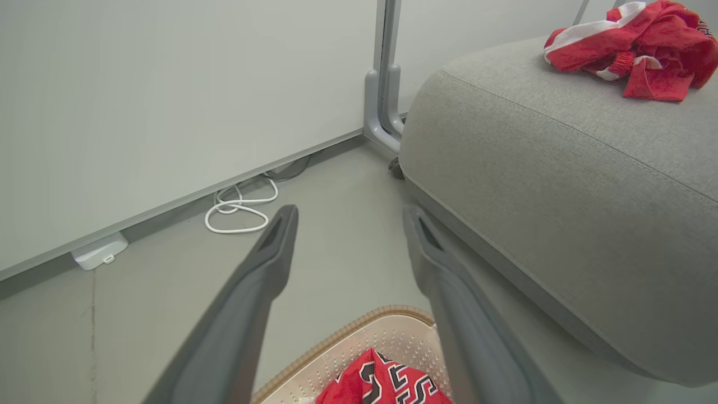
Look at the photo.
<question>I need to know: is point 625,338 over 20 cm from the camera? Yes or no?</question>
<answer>Yes</answer>
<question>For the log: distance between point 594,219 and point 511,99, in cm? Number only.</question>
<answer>18.7</answer>
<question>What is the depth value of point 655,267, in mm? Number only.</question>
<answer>278</answer>
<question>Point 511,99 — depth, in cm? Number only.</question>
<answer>38.4</answer>
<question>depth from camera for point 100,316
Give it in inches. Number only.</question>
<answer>19.0</answer>
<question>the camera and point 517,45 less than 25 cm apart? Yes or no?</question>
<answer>No</answer>
